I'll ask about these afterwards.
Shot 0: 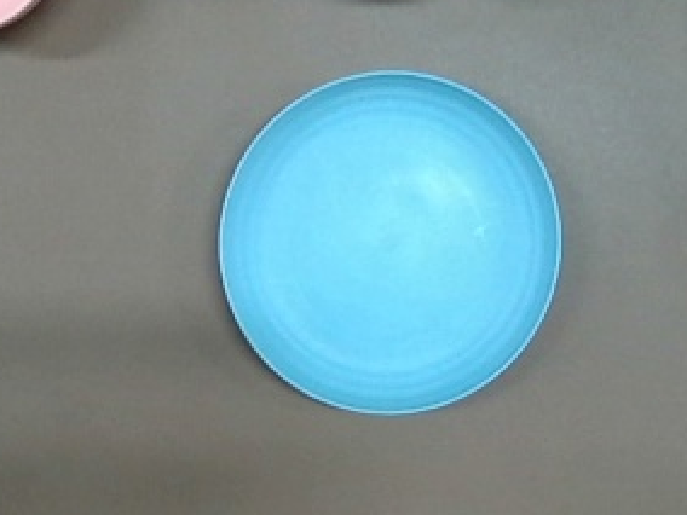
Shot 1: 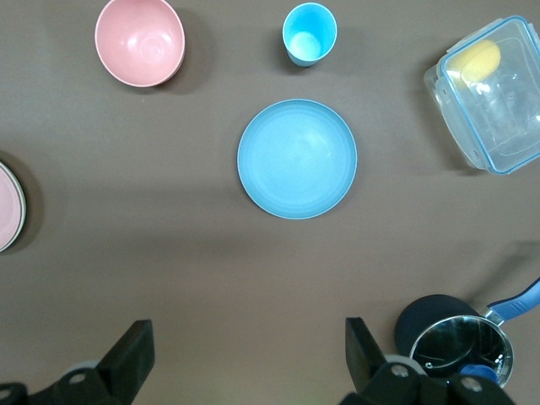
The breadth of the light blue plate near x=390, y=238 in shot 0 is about 0.204 m.
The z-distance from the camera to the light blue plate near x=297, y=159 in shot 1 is 0.559 m.
